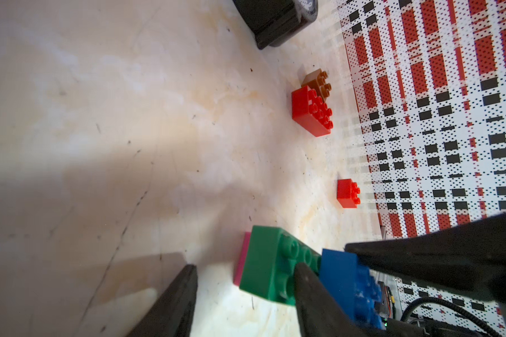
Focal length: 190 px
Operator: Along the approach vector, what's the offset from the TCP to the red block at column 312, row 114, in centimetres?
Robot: 14.4
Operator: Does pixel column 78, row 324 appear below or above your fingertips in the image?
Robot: Below
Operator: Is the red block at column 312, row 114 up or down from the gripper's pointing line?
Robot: up
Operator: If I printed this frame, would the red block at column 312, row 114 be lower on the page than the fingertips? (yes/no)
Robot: No
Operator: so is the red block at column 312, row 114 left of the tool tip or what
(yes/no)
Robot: No
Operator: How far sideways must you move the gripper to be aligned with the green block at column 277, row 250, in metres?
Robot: right by 0.017
